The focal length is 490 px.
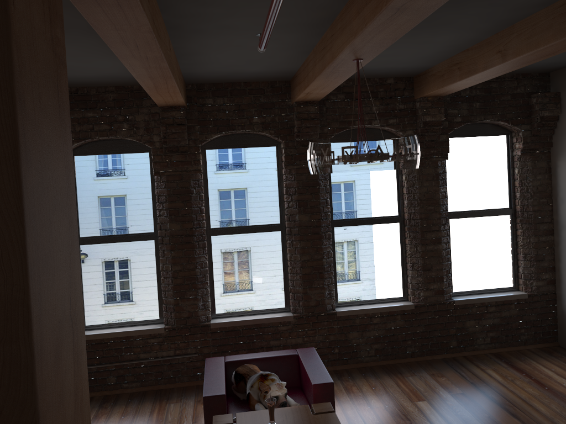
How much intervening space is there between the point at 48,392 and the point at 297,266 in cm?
495

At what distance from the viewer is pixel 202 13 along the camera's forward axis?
3157 millimetres

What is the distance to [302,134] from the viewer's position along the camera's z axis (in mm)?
5517

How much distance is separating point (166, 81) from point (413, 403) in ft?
12.5

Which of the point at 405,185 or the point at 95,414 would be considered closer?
the point at 95,414

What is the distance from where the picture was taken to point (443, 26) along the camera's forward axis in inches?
148

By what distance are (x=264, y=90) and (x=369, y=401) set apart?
11.4 feet

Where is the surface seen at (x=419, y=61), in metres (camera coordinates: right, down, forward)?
(1.37, -1.29, 4.92)

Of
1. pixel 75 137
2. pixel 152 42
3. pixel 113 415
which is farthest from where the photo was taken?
pixel 75 137

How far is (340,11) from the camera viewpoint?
3265 mm

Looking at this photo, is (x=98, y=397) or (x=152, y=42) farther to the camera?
(x=98, y=397)

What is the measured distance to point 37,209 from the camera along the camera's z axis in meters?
0.81

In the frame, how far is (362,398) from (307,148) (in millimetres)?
2736

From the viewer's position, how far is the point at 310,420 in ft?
11.5

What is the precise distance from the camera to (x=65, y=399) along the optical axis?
90 cm

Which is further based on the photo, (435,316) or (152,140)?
(435,316)

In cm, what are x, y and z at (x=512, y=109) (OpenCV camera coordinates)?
(278, -97, 593)

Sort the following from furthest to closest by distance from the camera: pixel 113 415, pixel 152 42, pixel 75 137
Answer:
pixel 75 137 → pixel 113 415 → pixel 152 42

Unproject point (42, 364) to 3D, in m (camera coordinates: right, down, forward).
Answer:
(-0.39, 0.29, 0.80)

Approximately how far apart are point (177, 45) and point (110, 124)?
6.05ft

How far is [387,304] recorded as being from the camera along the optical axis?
5.91 m

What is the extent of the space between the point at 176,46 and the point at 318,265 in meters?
3.00

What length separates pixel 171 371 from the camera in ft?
18.1
